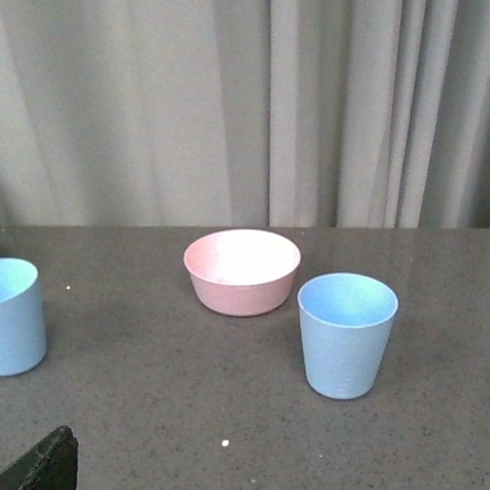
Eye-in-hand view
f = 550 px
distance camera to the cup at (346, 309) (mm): 464
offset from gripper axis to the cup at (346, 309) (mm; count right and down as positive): +67, +157
